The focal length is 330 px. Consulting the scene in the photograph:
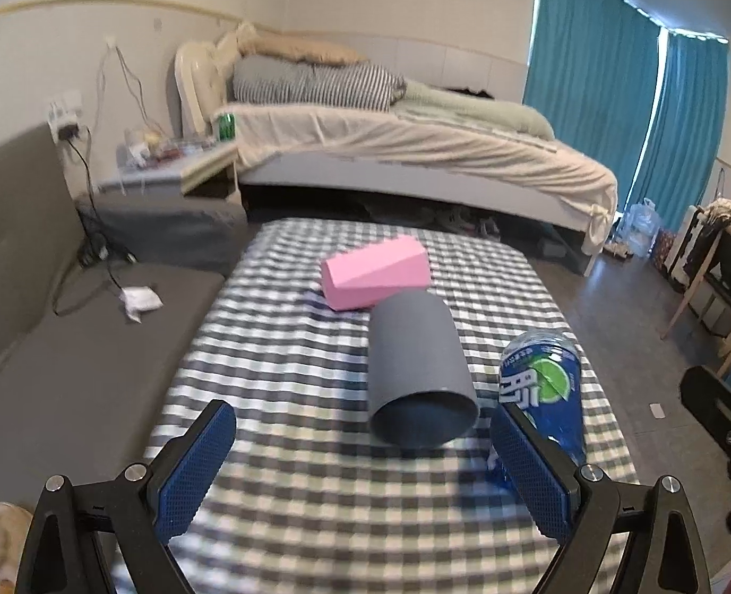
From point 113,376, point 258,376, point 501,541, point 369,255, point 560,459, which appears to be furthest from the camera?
point 113,376

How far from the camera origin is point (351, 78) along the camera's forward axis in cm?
127.5

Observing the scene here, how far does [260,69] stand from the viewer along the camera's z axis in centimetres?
126.9

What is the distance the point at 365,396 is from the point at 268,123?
134.2cm

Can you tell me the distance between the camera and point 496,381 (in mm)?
263

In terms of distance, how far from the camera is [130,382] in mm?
432

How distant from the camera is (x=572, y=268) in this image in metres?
1.550

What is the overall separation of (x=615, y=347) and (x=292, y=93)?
1811mm

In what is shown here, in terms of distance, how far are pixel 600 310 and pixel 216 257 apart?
158.9 cm

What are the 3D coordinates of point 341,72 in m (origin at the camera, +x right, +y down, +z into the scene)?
(-0.110, -1.074, 1.289)

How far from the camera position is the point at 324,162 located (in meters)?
1.289

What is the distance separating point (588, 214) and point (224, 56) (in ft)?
6.511

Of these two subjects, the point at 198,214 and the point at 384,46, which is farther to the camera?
the point at 384,46

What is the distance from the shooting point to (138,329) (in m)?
0.522

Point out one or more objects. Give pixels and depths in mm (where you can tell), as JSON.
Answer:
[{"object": "grey sofa", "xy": [29, 321]}, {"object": "grey cup", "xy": [417, 369], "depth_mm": 184}, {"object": "pink block", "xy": [375, 271], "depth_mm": 297}, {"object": "table", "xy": [290, 523], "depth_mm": 157}, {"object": "blue plastic bottle", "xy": [544, 390], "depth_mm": 179}, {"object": "bed", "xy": [428, 146], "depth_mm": 1239}]

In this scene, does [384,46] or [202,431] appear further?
[384,46]

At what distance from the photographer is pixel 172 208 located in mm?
654

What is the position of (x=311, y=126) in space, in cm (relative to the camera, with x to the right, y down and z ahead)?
(-22.5, -72.3, 123.2)
